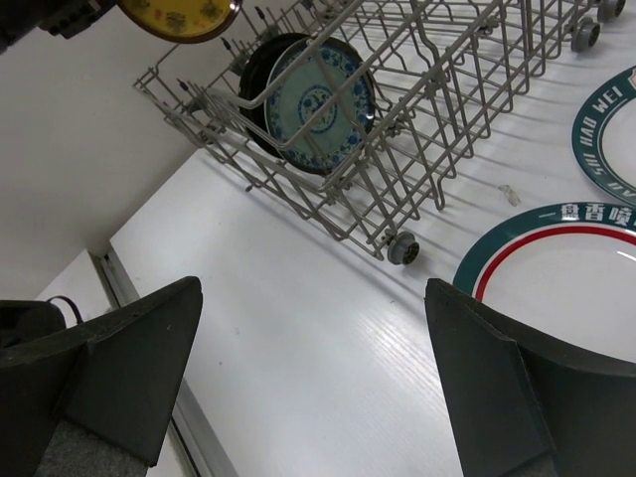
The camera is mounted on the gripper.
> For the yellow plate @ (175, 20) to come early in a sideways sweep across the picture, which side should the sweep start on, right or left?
Left
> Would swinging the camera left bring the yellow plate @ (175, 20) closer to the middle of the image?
Yes
